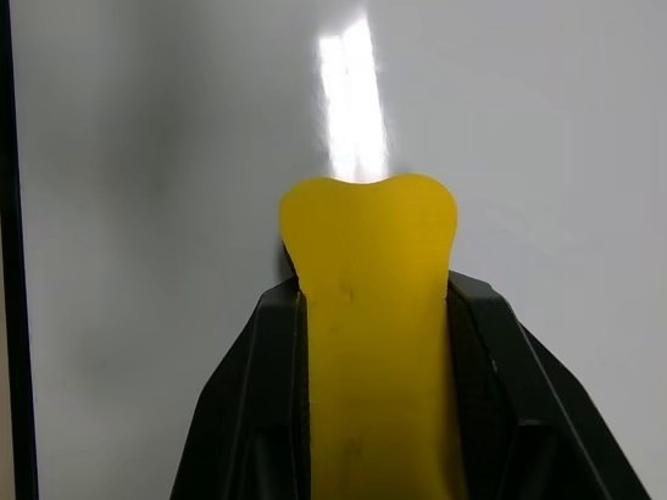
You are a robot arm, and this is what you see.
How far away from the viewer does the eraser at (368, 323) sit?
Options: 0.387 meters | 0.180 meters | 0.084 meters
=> 0.084 meters
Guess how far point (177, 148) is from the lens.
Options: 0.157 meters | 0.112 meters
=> 0.112 meters
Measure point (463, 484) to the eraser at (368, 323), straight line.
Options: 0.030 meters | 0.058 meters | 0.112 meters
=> 0.030 meters
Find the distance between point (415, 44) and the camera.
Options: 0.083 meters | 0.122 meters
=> 0.122 meters
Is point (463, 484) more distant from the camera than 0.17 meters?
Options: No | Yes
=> No
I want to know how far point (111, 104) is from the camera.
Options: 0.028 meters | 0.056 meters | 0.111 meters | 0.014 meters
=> 0.111 meters
